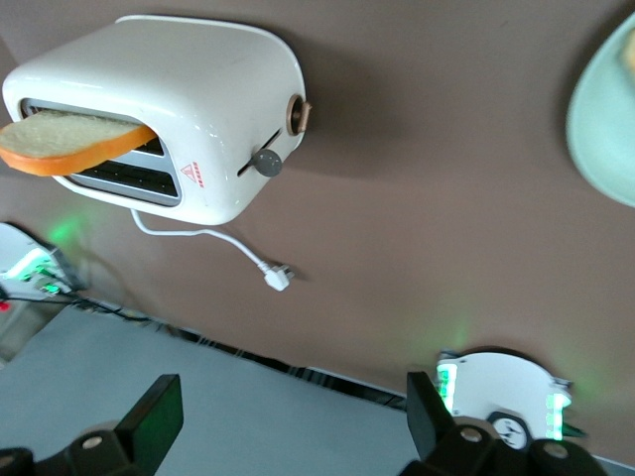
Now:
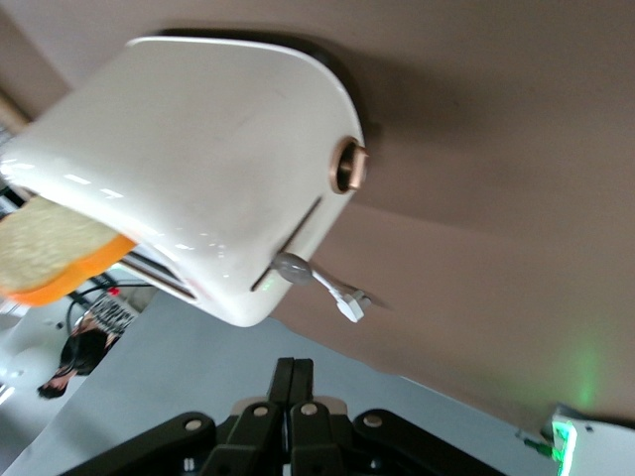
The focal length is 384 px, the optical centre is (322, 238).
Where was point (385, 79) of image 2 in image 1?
[323, 59]
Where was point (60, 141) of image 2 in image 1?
[81, 62]
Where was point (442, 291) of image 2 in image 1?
[354, 247]
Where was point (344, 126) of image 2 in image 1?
[296, 87]
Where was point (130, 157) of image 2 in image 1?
[153, 71]
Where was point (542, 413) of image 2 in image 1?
[430, 363]
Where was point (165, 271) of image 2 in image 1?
[147, 184]
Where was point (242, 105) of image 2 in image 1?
[233, 54]
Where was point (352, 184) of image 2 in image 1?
[301, 128]
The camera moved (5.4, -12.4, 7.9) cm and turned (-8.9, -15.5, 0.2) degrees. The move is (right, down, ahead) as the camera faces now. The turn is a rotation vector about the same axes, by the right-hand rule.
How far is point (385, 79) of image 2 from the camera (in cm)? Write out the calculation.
In image 1: (323, 59)
Lens distortion: small
With the camera's turn undone = (323, 59) rotated by (8.9, 15.5, -0.2) degrees = (434, -30)
Disparity in y = -30 - 79 = -109 px
Pixels from centre = -30 - 238 = -268 px
Depth = (focal length · move down - pixels from centre · move ahead) / disparity = (384 · (-12.4) - (-268) · 7.9) / (-109) = (-4761.6 - (-2117.2)) / (-109) = -2644.4 / (-109) = 24.3 cm
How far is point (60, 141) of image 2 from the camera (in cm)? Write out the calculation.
In image 1: (81, 62)
Lens distortion: small
With the camera's turn undone = (81, 62) rotated by (8.9, 15.5, -0.2) degrees = (194, 12)
Disparity in x = 194 - 60 = 134 px
Pixels from centre = 194 - 322 = -128 px
Depth = (focal length · move right - pixels from centre · move ahead) / disparity = (384 · 5.4 - (-128) · 7.9) / 134 = (2073.6 - (-1011.2)) / 134 = 3084.8 / 134 = 23.0 cm
